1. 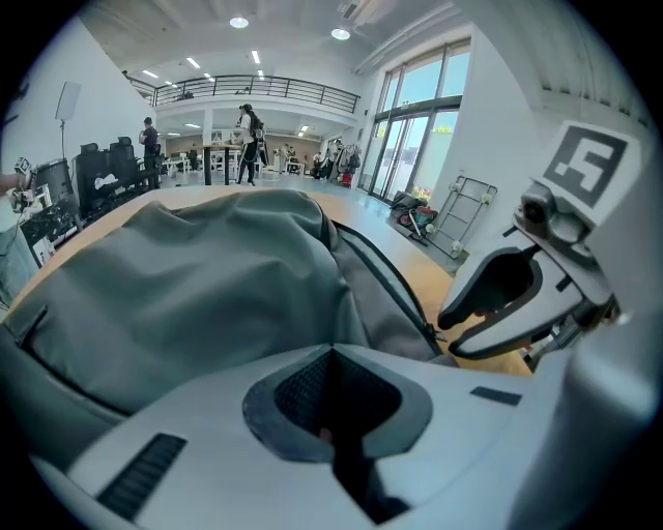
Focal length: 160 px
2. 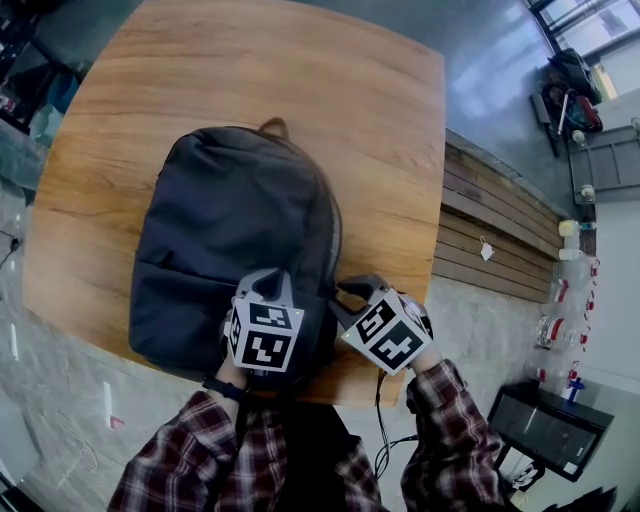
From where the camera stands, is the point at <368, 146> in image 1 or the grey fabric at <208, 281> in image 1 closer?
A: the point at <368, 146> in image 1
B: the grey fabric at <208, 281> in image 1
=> B
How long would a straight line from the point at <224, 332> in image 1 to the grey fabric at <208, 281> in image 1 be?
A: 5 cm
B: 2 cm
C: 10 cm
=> A
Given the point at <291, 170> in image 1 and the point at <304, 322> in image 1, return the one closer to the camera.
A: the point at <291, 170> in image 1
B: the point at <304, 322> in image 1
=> B
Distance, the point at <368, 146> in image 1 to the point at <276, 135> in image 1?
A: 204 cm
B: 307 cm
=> B
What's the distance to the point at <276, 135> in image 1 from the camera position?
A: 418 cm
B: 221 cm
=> A
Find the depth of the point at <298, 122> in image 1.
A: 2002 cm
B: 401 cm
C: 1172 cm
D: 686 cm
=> B
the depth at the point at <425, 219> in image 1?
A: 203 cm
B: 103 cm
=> A
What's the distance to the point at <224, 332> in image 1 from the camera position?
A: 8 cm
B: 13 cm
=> A
